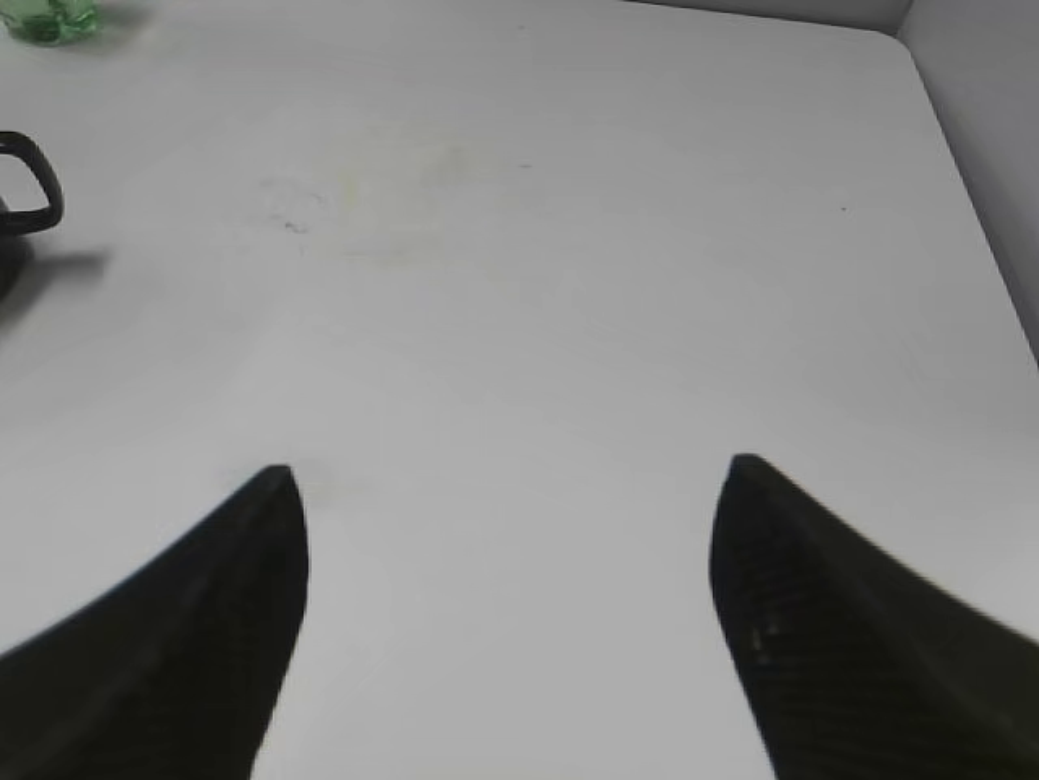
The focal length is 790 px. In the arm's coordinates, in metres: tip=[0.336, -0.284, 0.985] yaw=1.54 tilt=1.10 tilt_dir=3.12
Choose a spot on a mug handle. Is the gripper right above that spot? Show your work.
Mug handle: at (17, 223)
Spot straight below the gripper: below the picture
Offset right in the picture ≈ -0.232 m
Offset up in the picture ≈ 0.237 m
Picture right, in the arm's axes = (cos(yaw), sin(yaw)) = (cos(1.54), sin(1.54)) = (0.031, 1.000)
Picture up, in the arm's axes = (-sin(yaw), cos(yaw)) = (-1.000, 0.031)
Move = offset right · picture right + offset up · picture up = -0.232 · (0.031, 1.000) + 0.237 · (-1.000, 0.031) = (-0.244, -0.225) m
Target = tip + move = (0.336, -0.284) + (-0.244, -0.225) = (0.092, -0.509) m
Length of the move = √((-0.244)² + (-0.225)²) = 0.332 m
Lined up (within 0.02 m)? 0.332 ≥ 0.02, so no
